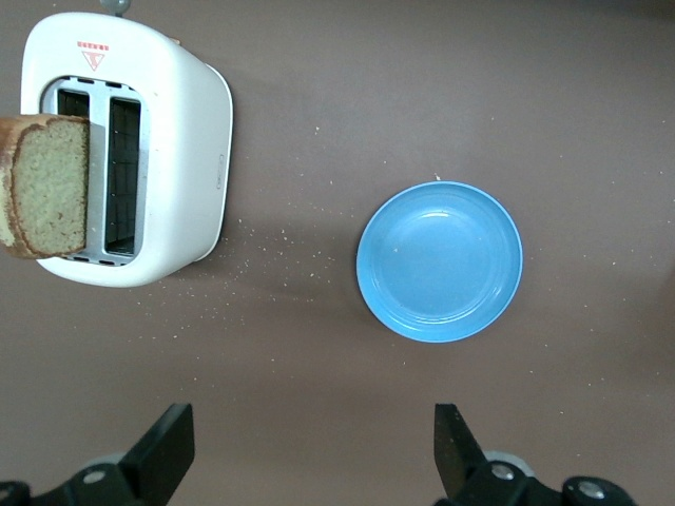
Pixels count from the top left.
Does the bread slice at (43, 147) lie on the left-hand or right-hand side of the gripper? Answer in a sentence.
To reach the bread slice at (43, 147), the hand has to go left.
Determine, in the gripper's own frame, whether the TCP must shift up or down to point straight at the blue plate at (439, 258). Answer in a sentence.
For pointing at the blue plate at (439, 258), the required vertical shift in the gripper's own frame is up.
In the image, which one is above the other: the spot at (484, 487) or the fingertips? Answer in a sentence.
In the image, the fingertips are above the spot at (484, 487).
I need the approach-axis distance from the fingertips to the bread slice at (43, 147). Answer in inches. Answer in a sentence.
Along the tool axis, the bread slice at (43, 147) sits beyond the tool tip by 5.3 in.
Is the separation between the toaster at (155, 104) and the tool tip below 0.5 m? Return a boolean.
True
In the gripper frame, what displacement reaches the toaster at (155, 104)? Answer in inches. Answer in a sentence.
The TCP reaches the toaster at (155, 104) after a tool-frame translation of 5.4 in to the left, 6.6 in up and 6.8 in forward.
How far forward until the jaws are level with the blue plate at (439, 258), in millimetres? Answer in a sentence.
Counting only the direction the gripper points, the blue plate at (439, 258) is ahead of the jaw tips by 346 mm.
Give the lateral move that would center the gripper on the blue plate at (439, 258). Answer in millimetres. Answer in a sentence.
Laterally, the blue plate at (439, 258) lies away from the gripper tips by 131 mm to the right.
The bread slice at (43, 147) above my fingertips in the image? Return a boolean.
True.
